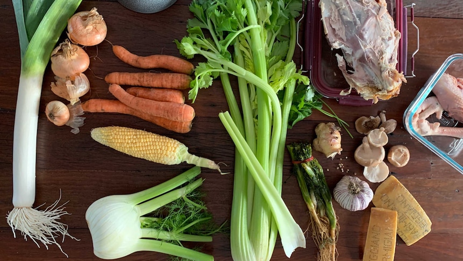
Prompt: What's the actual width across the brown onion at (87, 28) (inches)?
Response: Close to 2.4 in.

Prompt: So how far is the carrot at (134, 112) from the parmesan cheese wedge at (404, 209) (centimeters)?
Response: That's roughly 48.1 cm.

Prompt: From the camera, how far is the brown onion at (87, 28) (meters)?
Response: Approximately 0.623 m.

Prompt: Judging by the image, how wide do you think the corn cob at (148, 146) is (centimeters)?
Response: Around 4.1 cm, I'd say.

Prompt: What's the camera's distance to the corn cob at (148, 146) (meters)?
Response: I'd say 0.621 m.

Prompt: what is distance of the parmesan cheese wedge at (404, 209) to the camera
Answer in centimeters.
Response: It's about 67.4 cm away.

